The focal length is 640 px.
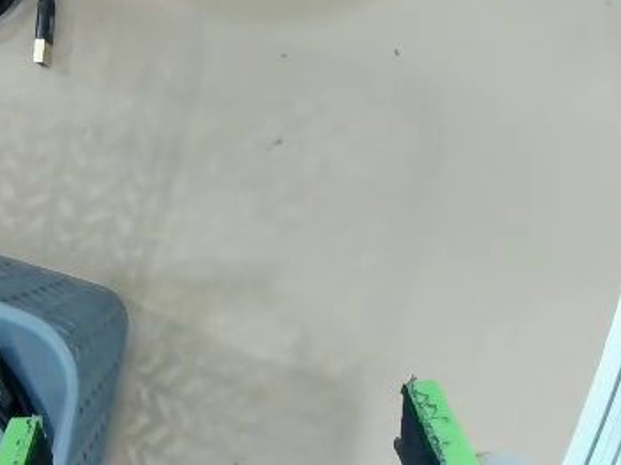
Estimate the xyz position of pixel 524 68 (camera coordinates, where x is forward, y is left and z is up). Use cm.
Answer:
(32.7, -11.7, 8.7)

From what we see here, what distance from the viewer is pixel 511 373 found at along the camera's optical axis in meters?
0.337

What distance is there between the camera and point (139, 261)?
0.315m

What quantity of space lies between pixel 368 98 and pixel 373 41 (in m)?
0.030

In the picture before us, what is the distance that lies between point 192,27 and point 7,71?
3.96 inches

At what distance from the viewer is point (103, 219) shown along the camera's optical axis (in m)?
0.312

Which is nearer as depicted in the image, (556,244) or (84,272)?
(84,272)

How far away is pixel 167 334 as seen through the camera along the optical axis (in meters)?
0.319

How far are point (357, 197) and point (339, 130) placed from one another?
3.5cm

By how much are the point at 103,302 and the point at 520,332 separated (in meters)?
0.217

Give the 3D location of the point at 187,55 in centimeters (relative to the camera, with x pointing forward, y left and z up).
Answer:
(31.1, 6.1, 8.9)

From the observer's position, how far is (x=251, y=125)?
31.6 cm

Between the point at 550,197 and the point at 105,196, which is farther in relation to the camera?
the point at 550,197

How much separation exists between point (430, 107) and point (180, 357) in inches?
7.13

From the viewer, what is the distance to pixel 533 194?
0.331 m

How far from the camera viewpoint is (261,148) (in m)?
0.317

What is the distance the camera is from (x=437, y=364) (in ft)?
1.090

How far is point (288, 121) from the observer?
0.317 meters

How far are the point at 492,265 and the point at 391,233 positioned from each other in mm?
58

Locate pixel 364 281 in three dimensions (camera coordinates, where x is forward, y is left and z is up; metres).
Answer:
(0.326, -0.028, -0.025)
